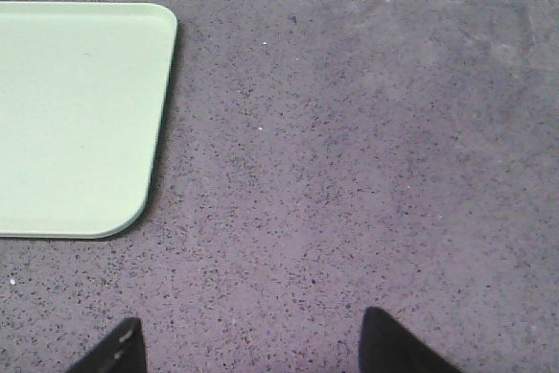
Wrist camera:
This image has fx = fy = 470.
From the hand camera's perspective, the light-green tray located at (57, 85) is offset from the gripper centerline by 1.3in up.
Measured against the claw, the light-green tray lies left.
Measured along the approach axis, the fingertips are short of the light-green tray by 13.1in.
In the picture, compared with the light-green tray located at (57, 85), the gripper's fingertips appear lower.
